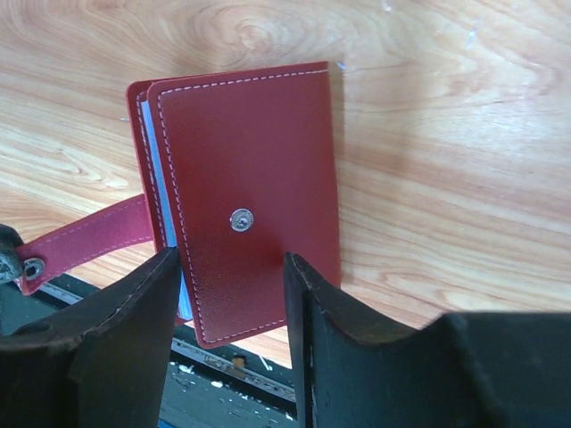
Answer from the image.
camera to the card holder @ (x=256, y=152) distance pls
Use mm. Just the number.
139

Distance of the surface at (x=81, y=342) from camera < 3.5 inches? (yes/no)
yes

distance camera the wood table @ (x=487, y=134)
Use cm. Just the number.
15.0

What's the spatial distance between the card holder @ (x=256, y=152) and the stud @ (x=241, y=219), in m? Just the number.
0.025

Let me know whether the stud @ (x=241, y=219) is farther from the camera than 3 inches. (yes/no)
yes

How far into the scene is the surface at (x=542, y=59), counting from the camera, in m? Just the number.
0.137

